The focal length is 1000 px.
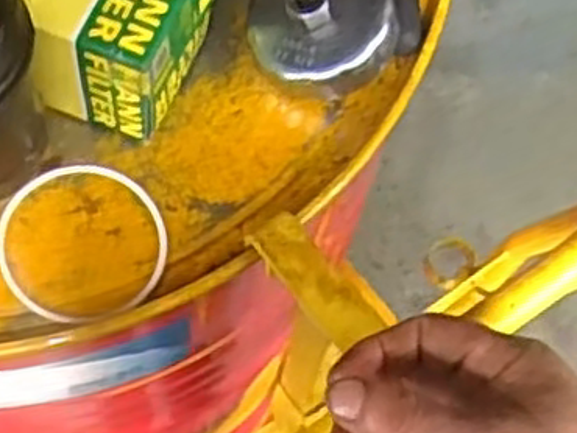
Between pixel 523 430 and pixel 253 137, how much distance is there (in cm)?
24.9

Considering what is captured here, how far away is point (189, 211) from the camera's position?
0.519 m

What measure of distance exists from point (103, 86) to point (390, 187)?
41.68 inches

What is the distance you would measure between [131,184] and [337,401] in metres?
0.204

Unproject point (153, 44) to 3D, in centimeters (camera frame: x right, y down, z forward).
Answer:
(-6.4, -8.1, 46.9)

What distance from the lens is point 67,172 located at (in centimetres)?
52.1

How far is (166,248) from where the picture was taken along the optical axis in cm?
50.7

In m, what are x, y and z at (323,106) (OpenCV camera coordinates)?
(0.018, -0.059, 0.552)

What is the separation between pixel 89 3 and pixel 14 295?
0.147 meters

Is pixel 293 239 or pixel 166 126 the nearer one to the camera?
pixel 293 239

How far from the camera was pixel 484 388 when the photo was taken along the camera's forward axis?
37.6 cm

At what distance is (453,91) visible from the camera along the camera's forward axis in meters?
1.519

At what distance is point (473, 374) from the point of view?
1.243 ft

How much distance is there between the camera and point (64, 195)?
0.515 metres

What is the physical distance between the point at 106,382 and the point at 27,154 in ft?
0.486

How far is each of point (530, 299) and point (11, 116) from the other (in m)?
0.351

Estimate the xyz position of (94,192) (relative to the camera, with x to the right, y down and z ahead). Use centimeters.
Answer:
(-10.2, -1.3, 51.9)

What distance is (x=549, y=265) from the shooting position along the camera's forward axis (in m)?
0.668

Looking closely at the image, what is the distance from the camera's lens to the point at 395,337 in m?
0.396
